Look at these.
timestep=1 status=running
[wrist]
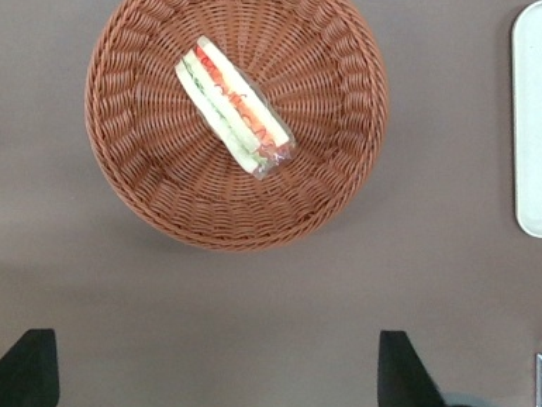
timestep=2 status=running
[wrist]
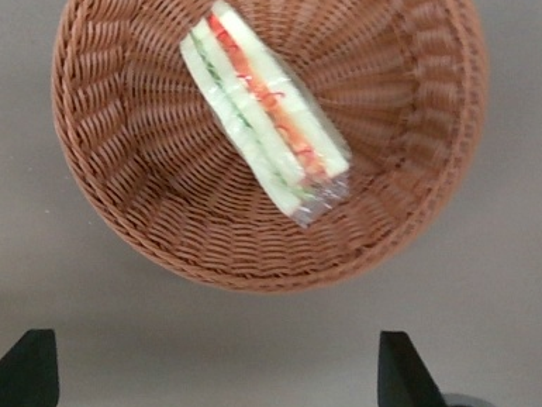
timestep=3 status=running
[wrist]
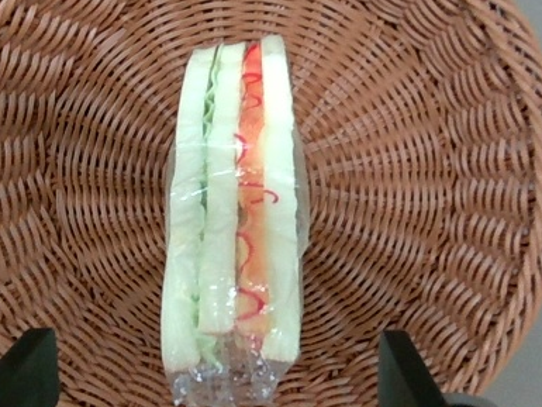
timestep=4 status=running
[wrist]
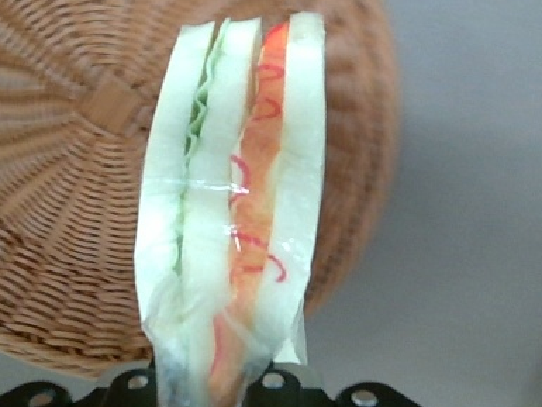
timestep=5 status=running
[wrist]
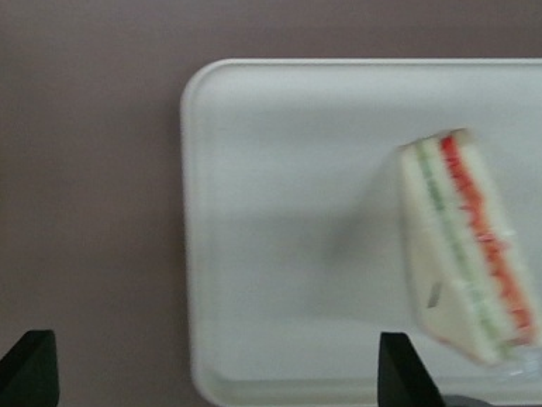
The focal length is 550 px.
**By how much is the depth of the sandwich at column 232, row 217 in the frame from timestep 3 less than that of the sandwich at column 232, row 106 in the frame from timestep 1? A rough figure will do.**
0.28 m

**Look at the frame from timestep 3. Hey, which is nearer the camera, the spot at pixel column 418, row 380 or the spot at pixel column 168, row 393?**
the spot at pixel column 418, row 380

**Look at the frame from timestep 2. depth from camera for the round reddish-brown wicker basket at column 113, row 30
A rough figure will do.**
around 0.37 m

